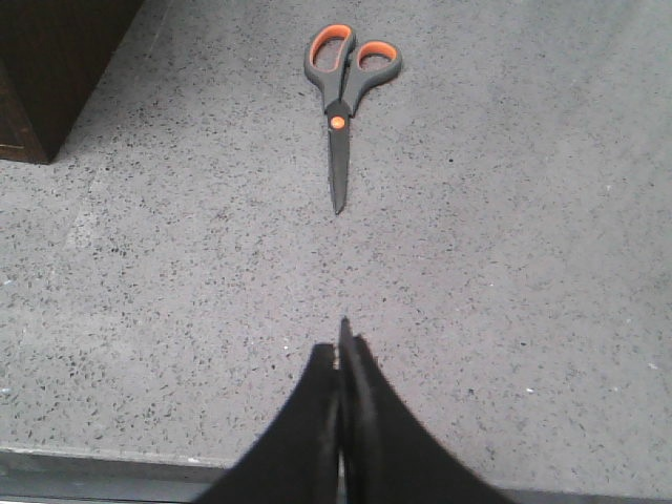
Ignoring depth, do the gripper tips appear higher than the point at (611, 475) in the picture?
yes
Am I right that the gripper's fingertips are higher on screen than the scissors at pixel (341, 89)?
no
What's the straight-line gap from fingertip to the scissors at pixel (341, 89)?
0.321 m
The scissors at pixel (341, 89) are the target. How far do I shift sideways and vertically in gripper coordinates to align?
right: 0.002 m; up: 0.039 m
